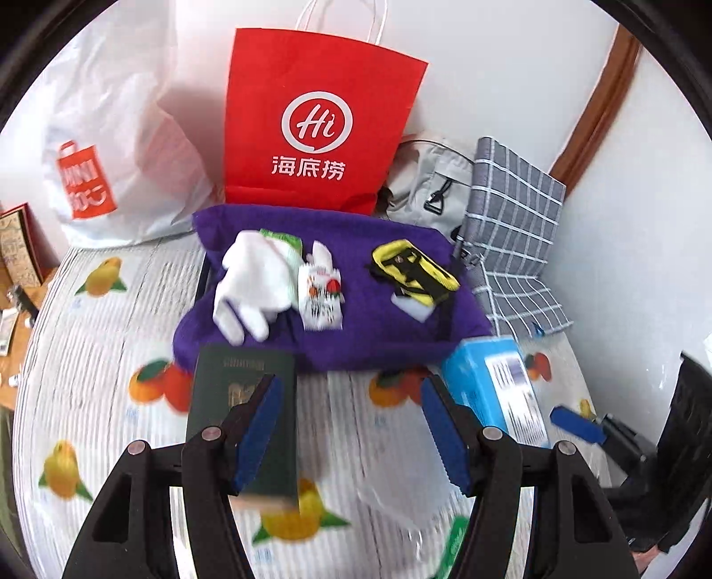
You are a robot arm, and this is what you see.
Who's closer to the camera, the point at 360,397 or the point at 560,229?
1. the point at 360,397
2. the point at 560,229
1. the point at 360,397
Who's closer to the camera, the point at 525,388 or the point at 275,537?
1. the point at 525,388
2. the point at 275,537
2. the point at 275,537
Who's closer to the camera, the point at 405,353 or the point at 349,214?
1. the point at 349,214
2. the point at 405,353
2. the point at 405,353
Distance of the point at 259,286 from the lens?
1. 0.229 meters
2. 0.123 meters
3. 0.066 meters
1. 0.229 meters
